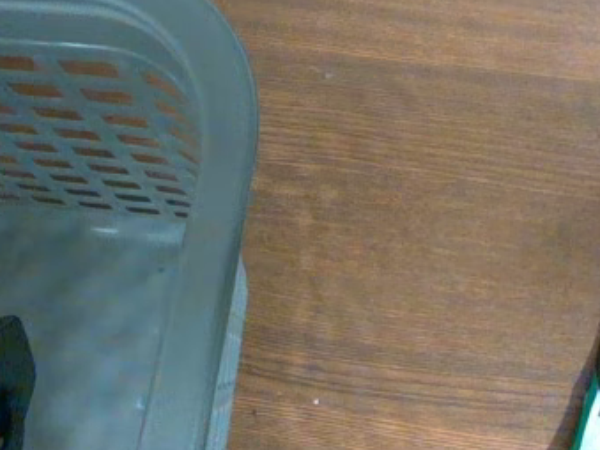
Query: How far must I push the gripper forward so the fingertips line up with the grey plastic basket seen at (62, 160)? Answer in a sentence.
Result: The forward distance from the fingertips along the tool axis to the grey plastic basket seen at (62, 160) is 23.9 cm.
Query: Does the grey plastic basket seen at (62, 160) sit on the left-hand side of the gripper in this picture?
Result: yep
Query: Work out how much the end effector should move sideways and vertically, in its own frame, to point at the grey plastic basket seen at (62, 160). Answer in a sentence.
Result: The sideways and vertical offset from the gripper's axis to the grey plastic basket seen at (62, 160) is 15.7 cm to the left and 9.2 cm down.
